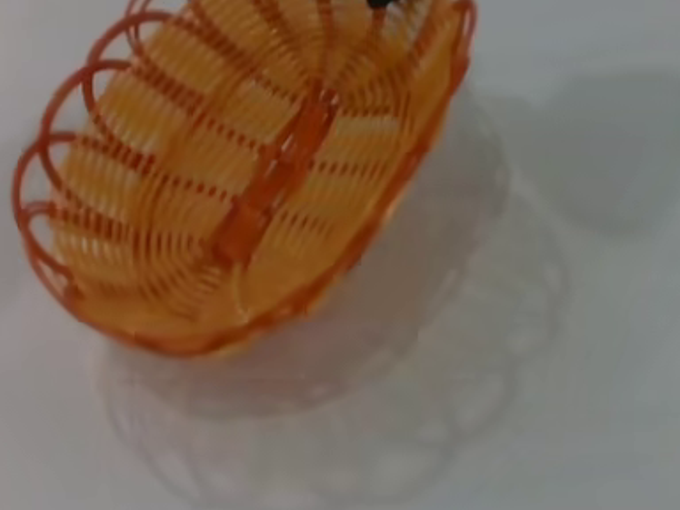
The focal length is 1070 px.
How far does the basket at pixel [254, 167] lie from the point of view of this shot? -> Close to 40.2 cm.
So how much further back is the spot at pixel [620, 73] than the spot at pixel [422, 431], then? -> By about 12.7 cm.
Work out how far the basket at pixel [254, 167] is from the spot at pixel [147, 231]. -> I'd say 4.9 cm.
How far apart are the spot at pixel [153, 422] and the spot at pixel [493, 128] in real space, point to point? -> The distance is about 18.2 cm.
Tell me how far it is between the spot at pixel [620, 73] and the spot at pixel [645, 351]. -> It comes to 15.2 cm.
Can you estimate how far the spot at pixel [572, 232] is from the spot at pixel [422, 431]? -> About 10.2 cm apart.
